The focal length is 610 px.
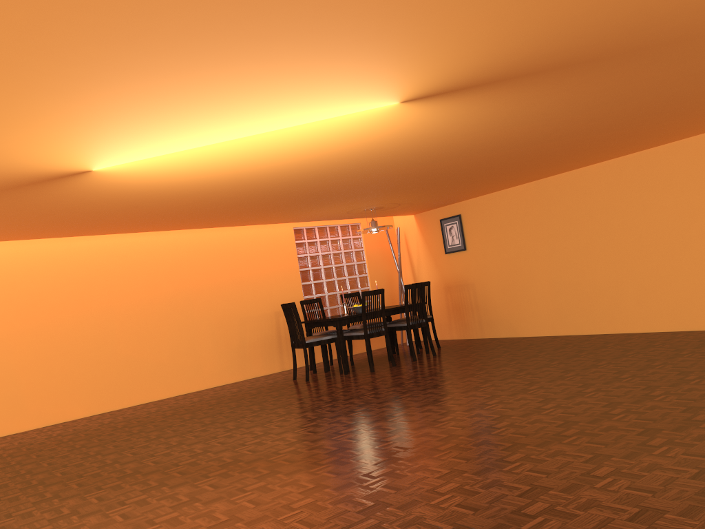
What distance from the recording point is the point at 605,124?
14.1 ft

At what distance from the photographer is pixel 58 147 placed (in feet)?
9.54

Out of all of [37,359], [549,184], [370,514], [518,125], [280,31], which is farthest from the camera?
[549,184]

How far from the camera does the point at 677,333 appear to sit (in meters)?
5.55

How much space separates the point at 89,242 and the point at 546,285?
4851 mm

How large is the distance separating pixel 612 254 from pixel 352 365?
2.96m

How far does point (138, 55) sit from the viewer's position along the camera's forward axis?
6.71 ft

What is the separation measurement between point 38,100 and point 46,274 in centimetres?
408

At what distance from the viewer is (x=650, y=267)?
228 inches

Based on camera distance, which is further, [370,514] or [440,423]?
[440,423]

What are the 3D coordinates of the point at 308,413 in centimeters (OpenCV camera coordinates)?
(-31, 107, 439)

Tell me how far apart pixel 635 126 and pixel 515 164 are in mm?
1128

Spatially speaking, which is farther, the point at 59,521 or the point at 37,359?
the point at 37,359

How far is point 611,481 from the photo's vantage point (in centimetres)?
222

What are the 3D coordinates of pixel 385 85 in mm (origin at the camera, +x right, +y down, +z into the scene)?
(150, -804, 2735)

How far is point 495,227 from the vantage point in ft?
23.7

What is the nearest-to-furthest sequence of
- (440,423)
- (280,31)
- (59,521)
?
(280,31)
(59,521)
(440,423)

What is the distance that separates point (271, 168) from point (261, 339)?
3.49 meters

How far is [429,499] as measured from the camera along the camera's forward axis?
2317 millimetres

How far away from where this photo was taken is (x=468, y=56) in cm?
254

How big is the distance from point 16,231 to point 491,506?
14.6 feet

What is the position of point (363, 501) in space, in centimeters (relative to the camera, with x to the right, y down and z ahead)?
(4, 93, 241)

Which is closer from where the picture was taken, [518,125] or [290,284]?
[518,125]
